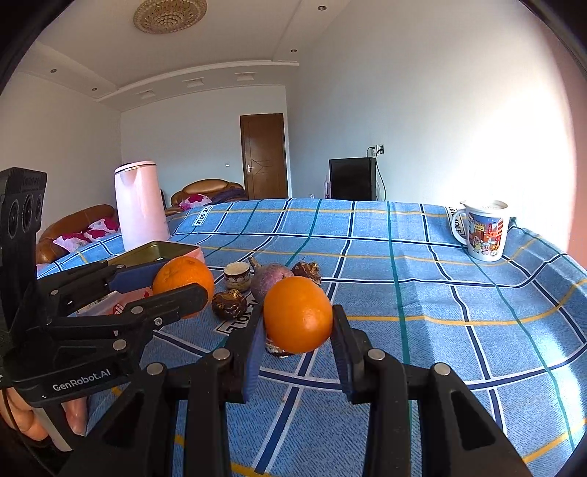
Q1. the camera and the printed mug at column 484, row 229 more than 0.1 metres apart?
[A] No [B] Yes
A1. [B]

Q2. What's the length of the vector from the printed mug at column 484, row 229 to the spot at column 199, row 298?
[A] 0.064 metres [B] 0.400 metres [C] 0.118 metres [D] 0.217 metres
A2. [B]

Q3. So how much further back is the table at column 459, row 294 than the spot at column 305, row 365, then?
[A] 0.113 metres [B] 0.058 metres
A3. [B]

Q4. Depth estimate for the spot at column 192, row 195, please.
[A] 3.486 metres [B] 6.360 metres
A4. [A]

Q5. What's the spatial distance between the pink kettle at column 141, row 206 and the table at column 459, row 294?
[A] 0.254 metres [B] 0.161 metres [C] 0.399 metres [D] 0.627 metres
A5. [D]

Q6. Give me the depth of the spot at column 341, row 354.
[A] 0.059 metres [B] 0.087 metres
A6. [B]

